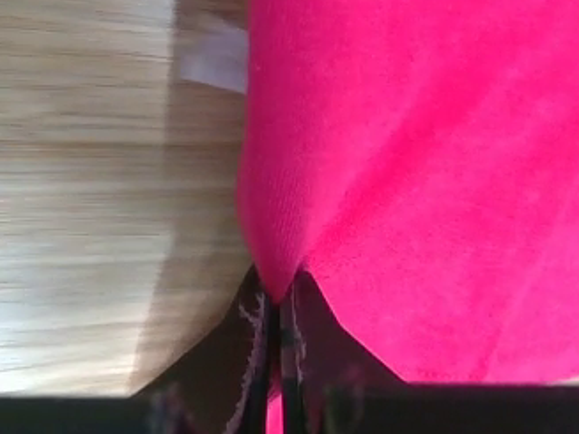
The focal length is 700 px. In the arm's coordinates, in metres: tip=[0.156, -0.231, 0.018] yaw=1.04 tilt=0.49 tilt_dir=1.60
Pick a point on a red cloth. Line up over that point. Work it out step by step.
Red cloth: at (555, 94)
Going straight down, the gripper lands at: (267, 266)
Gap right in the image: about 0.069 m
Gap up in the image: about 0.030 m
Image right, in the arm's axes = (cos(yaw), sin(yaw)) = (cos(1.04), sin(1.04)) = (0.506, 0.862)
Image up, in the arm's axes = (-sin(yaw), cos(yaw)) = (-0.862, 0.506)
Move = gap right * image right + gap up * image up = 0.069 * (0.506, 0.862) + 0.030 * (-0.862, 0.506) = (0.009, 0.075) m
New position = tip + move = (0.156, -0.231) + (0.009, 0.075) = (0.165, -0.156) m
Length of the move = sqrt(0.009^2 + 0.075^2) = 0.076 m
Lined up to begin with (within 0.02 m)? 0.076 >= 0.02, so no
